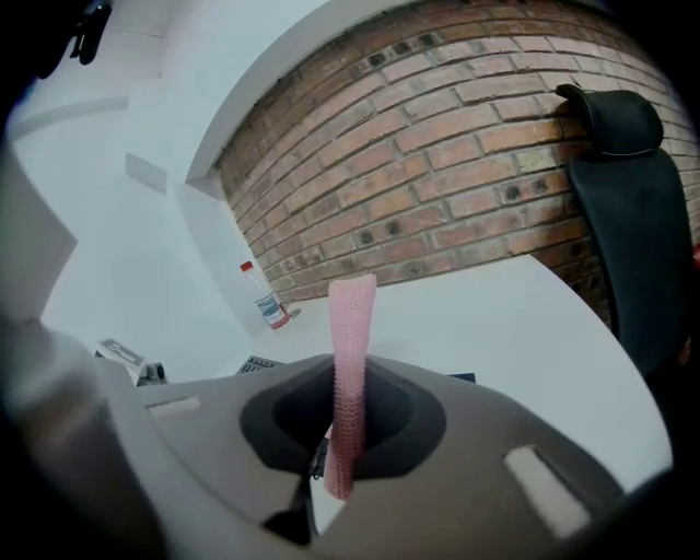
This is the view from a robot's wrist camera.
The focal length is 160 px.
Compute the depth of the point at (488, 214) in camera coordinates.
293 mm.

Tell me how far into the scene the point at (279, 381) sits, measured from the camera.
59 mm.

Guess how far the point at (347, 166) is from the lens.
371 mm.

